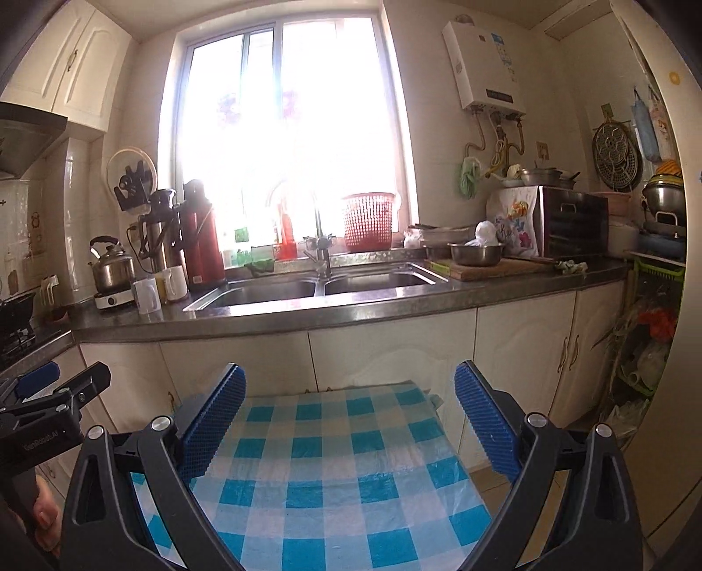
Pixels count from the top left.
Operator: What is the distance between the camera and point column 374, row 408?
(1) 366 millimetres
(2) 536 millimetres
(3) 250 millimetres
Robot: (2)
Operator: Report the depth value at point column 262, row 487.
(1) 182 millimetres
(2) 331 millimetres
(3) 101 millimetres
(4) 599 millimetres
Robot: (2)
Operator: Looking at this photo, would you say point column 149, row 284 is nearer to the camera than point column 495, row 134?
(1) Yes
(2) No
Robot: (1)
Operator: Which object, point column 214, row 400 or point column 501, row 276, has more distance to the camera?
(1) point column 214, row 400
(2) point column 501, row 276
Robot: (2)
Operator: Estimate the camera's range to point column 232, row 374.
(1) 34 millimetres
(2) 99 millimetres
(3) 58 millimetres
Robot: (2)
